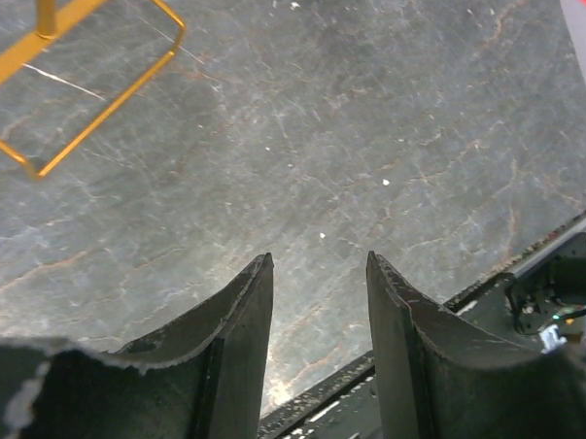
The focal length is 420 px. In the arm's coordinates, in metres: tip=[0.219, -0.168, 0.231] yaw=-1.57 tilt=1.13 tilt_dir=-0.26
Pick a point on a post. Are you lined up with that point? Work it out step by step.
Post: at (42, 23)
Where the gripper would land, going straight down: (189, 276)
Gap right in the picture: about -0.111 m
Gap up in the picture: about 0.150 m
Picture right, in the arm's axes = (cos(yaw), sin(yaw)) = (cos(-1.57), sin(-1.57)) = (0.001, -1.000)
Picture up, in the arm's axes = (-sin(yaw), cos(yaw)) = (1.000, 0.001)
Move = gap right * picture right + gap up * picture up = -0.111 * (0.001, -1.000) + 0.150 * (1.000, 0.001) = (0.150, 0.111) m
Target = tip + move = (0.219, -0.168) + (0.150, 0.111) = (0.369, -0.057) m
Distance to move = sqrt(0.150^2 + 0.111^2) = 0.187 m
Lined up (within 0.02 m)? 0.187 >= 0.02, so no
